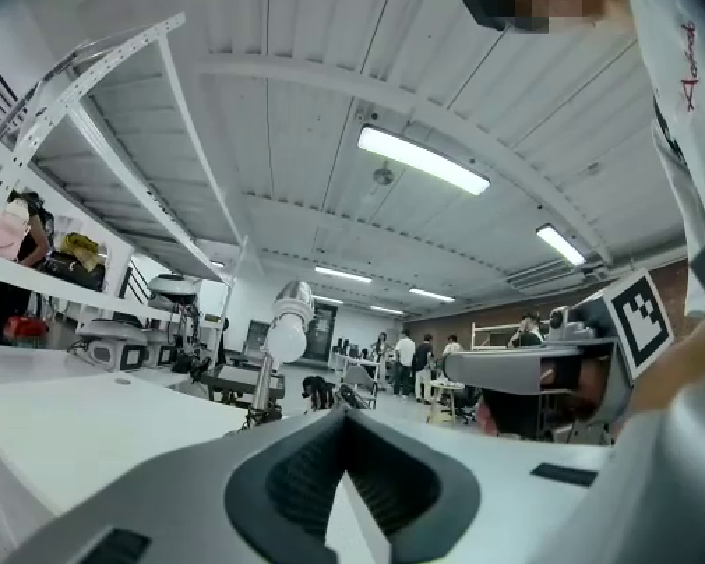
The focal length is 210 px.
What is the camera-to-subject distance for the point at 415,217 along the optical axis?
281.7cm

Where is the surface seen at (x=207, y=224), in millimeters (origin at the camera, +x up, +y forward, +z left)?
(527, 1581, 1246)

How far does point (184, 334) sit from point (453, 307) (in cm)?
521.4

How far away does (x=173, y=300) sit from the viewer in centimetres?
103.3

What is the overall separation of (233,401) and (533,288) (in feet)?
17.43

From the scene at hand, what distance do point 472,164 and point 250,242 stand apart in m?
3.77

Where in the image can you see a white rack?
(46, 116)

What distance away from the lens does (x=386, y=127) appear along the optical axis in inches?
64.80

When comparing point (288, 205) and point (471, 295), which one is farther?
point (471, 295)

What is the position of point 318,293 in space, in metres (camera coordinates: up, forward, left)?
(-0.278, 4.962, 0.798)

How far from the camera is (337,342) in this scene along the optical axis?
503.1 cm

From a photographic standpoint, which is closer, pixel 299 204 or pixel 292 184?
pixel 292 184

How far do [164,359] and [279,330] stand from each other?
1528 mm

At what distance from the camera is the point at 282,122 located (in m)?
1.67

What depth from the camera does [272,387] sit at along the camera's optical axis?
1.38 m

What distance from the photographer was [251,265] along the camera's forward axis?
4.93 metres

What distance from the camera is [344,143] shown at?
1869 mm

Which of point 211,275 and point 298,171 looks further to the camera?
point 298,171
